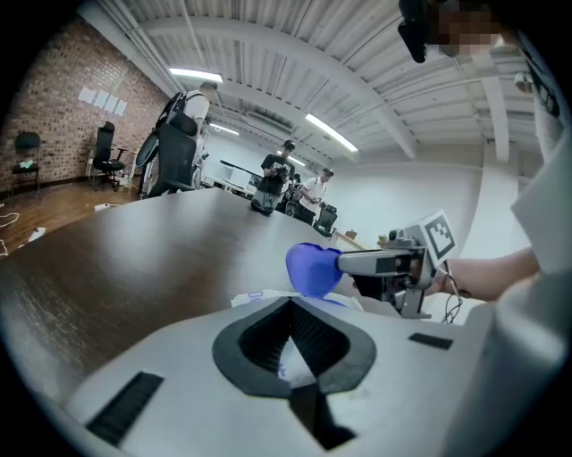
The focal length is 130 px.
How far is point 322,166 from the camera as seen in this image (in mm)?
4949

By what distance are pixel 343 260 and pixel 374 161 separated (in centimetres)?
376.1

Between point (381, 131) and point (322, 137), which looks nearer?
point (381, 131)

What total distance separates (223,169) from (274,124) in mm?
2529

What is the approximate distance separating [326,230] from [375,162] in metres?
2.180

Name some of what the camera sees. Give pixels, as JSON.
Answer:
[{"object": "lid", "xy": [313, 267]}]

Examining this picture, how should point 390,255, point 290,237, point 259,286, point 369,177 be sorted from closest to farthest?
point 390,255
point 259,286
point 290,237
point 369,177

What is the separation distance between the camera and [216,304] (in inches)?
5.11

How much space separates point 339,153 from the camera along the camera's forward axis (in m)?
3.901

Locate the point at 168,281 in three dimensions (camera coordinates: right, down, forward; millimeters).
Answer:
(-137, 60, 120)

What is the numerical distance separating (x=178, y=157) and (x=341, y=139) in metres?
2.638

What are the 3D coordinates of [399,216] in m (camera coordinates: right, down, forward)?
(2.043, -0.242, 2.064)

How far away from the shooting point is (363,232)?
275.7 cm

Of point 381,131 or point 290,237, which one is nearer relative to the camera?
point 290,237

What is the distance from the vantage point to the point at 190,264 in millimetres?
163

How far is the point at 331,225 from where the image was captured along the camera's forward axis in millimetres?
3684

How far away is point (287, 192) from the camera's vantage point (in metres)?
3.358

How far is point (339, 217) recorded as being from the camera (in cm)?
359.6
